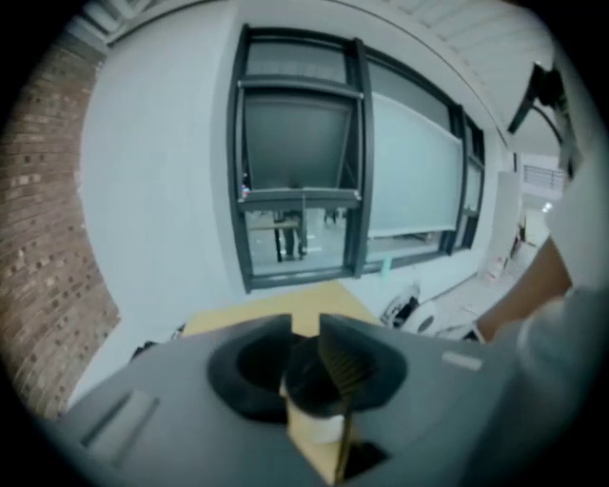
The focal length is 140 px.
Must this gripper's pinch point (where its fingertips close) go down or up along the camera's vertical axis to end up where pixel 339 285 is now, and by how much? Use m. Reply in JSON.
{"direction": "down", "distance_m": 0.121}

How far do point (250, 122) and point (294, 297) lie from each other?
3.836ft

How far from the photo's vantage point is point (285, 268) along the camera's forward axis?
127.5cm

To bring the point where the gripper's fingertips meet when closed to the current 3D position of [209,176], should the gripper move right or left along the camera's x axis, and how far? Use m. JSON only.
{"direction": "left", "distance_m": 0.424}

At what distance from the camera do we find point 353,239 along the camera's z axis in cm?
115.5

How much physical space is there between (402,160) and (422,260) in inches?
42.42

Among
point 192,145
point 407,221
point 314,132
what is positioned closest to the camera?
point 192,145

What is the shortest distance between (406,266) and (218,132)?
185.4 centimetres

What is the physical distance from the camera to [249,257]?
109.7cm

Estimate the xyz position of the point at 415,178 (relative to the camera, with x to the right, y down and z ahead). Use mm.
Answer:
(962, -575, 1036)

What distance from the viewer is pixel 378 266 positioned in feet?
4.16

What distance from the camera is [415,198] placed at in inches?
43.18

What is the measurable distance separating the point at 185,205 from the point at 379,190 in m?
1.24

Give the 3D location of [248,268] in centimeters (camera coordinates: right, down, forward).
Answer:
(-44.1, 19.7, 103.8)

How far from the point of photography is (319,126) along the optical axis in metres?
0.91

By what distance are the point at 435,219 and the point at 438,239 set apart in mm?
411

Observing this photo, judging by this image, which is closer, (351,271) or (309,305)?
(309,305)

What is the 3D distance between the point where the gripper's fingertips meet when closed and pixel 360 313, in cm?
39.0

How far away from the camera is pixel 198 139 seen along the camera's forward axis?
0.45 metres

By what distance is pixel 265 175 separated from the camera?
1025 mm

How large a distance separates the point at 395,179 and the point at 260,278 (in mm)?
1372

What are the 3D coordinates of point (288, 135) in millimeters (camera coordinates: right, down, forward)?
(-134, -796, 914)

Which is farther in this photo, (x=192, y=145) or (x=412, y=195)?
(x=412, y=195)

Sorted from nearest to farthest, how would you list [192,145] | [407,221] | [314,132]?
[192,145] < [314,132] < [407,221]

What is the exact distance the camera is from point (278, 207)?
0.89 metres

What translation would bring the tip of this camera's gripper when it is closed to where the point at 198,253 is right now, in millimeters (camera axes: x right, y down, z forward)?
(-533, -2, 488)

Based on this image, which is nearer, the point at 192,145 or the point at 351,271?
the point at 192,145
